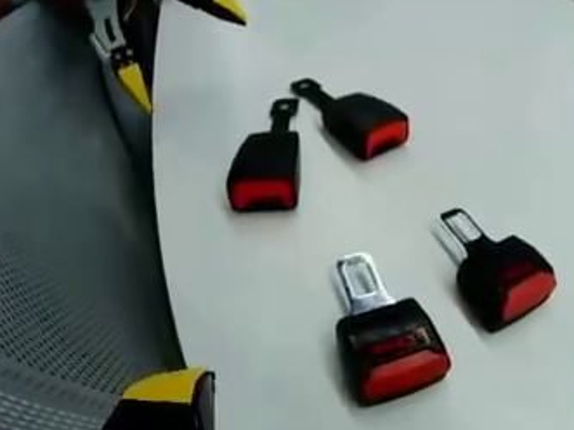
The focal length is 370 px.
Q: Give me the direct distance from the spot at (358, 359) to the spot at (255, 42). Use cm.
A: Roughly 48.9 centimetres.
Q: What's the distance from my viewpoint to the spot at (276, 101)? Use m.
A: Roughly 0.374 metres.
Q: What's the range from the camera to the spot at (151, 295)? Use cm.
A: Roughly 25.4 centimetres.
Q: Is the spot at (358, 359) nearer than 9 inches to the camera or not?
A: Yes.
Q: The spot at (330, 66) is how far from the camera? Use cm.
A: Roughly 43.3 centimetres.
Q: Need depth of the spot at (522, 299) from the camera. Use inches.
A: Roughly 6.7 inches.
